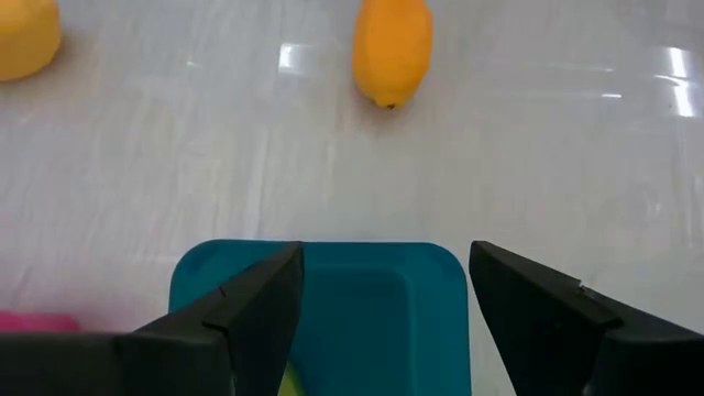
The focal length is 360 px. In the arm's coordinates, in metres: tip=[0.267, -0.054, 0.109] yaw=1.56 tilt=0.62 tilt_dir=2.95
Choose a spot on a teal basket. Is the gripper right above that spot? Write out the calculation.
Teal basket: at (374, 319)
Spot straight below the gripper: (349, 280)
Offset right in the picture ≈ 0.015 m
Offset up in the picture ≈ -0.023 m
Picture right, in the arm's axes = (cos(yaw), sin(yaw)) = (cos(1.56), sin(1.56)) = (0.011, 1.000)
Picture up, in the arm's axes = (-sin(yaw), cos(yaw)) = (-1.000, 0.011)
Move = offset right * picture right + offset up * picture up = 0.015 * (0.011, 1.000) + (-0.023) * (-1.000, 0.011) = (0.023, 0.015) m
New position = tip + move = (0.267, -0.054) + (0.023, 0.015) = (0.290, -0.039) m
Distance to move = sqrt(0.023^2 + 0.015^2) = 0.027 m
Lined up (within 0.02 m)? 0.027 >= 0.02, so no
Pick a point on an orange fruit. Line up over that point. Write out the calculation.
Orange fruit: at (392, 50)
Spot straight below the gripper: (349, 280)
Offset right in the picture ≈ 0.019 m
Offset up in the picture ≈ 0.125 m
Picture right, in the arm's axes = (cos(yaw), sin(yaw)) = (cos(1.56), sin(1.56)) = (0.011, 1.000)
Picture up, in the arm's axes = (-sin(yaw), cos(yaw)) = (-1.000, 0.011)
Move = offset right * picture right + offset up * picture up = 0.019 * (0.011, 1.000) + 0.125 * (-1.000, 0.011) = (-0.125, 0.020) m
New position = tip + move = (0.267, -0.054) + (-0.125, 0.020) = (0.142, -0.034) m
Distance to move = sqrt((-0.125)^2 + 0.020^2) = 0.127 m
Lined up to begin with (within 0.02 m)? 0.127 >= 0.02, so no
